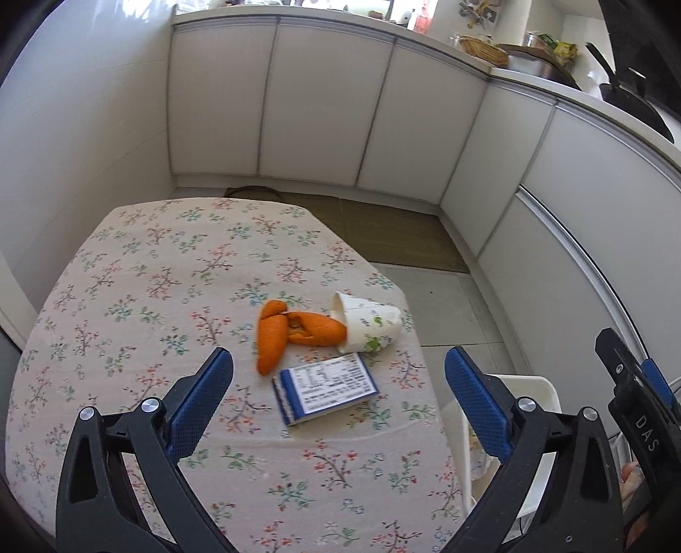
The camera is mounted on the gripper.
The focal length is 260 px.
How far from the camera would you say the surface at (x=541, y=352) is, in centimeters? 52.2 cm from the camera.
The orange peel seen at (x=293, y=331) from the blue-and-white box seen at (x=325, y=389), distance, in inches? Best guess: 3.3 in.
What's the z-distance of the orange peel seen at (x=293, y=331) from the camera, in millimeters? I'd say 309 mm.
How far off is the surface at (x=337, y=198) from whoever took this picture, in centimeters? About 109.6 cm from the camera.
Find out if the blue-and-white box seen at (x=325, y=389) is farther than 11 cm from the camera Yes.
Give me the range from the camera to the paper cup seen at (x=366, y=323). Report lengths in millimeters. The depth is 302 mm.
